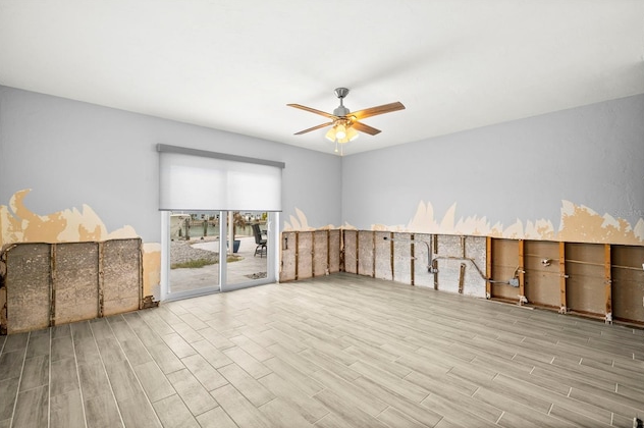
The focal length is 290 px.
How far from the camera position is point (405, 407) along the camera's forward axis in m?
2.11

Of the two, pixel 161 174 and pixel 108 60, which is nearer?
pixel 108 60

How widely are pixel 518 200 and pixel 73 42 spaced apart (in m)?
5.73

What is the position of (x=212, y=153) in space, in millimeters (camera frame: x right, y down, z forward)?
(-1854, -1025, 4874)

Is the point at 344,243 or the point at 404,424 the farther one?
the point at 344,243

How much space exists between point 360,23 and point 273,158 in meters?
3.79

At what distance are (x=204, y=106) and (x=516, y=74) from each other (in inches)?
149

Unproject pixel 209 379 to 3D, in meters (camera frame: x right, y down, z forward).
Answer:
(-0.96, 1.40, 2.45)

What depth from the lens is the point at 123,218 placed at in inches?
162

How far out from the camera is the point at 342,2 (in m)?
2.01

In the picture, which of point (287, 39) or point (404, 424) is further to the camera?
point (287, 39)

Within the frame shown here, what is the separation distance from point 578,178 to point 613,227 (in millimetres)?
751

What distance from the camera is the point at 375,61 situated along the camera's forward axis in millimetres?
2763

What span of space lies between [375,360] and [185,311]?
9.25 feet

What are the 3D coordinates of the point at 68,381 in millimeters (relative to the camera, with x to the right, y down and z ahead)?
(-2123, 1406, 2426)

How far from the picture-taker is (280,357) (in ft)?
9.29

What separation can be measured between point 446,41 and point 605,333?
3800mm

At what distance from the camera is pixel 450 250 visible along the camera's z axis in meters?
5.25

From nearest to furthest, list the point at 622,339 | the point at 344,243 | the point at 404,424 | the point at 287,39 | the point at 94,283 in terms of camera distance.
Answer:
the point at 404,424 < the point at 287,39 < the point at 622,339 < the point at 94,283 < the point at 344,243

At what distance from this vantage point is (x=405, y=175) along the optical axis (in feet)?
19.4

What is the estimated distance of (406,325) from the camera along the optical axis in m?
3.65

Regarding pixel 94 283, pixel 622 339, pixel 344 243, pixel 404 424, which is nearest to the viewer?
pixel 404 424

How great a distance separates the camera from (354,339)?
3.23m
